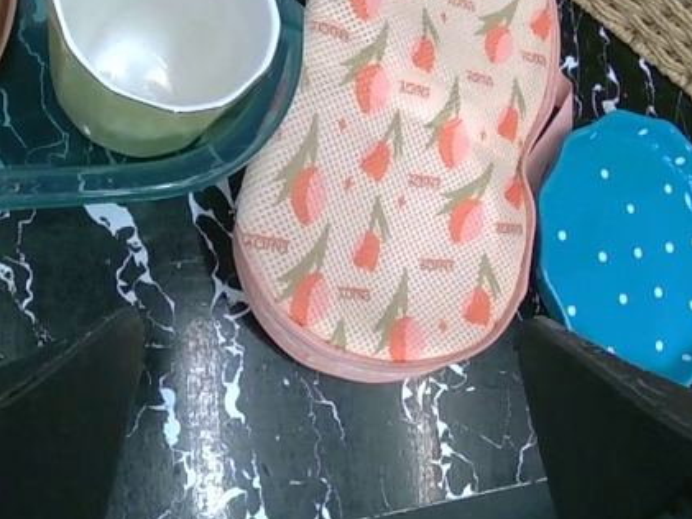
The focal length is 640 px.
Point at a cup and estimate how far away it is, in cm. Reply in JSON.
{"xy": [160, 18], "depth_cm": 30.4}
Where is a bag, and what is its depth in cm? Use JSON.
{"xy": [393, 158], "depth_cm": 35.0}
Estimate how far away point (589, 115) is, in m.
0.470
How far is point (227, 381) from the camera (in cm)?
33.7
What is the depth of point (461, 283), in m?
0.367
